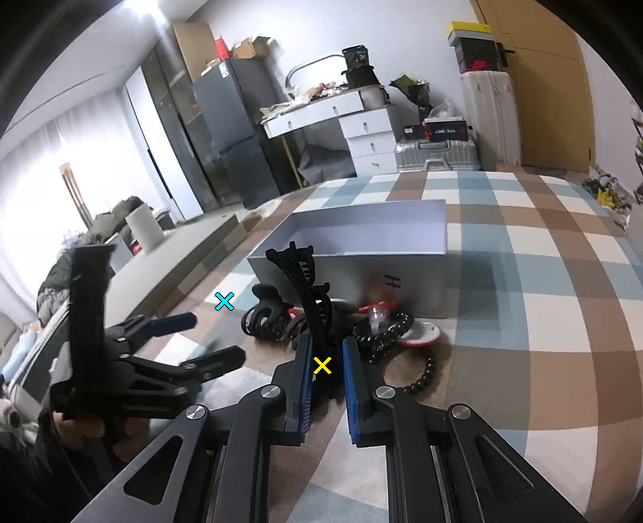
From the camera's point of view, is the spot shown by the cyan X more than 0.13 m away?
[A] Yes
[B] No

A

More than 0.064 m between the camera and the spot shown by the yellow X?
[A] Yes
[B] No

A

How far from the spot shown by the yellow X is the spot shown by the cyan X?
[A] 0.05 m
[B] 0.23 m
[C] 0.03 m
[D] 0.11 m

B

